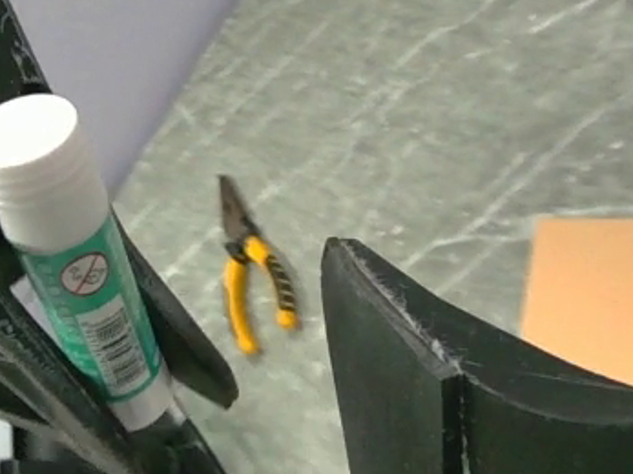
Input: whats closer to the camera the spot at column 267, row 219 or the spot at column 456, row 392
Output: the spot at column 456, row 392
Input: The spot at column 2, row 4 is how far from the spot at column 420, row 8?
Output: 0.465 m
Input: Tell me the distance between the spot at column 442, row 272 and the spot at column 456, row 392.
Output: 0.439 m
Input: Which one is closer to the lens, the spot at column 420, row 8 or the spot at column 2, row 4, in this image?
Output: the spot at column 2, row 4
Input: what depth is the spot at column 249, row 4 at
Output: 0.732 m
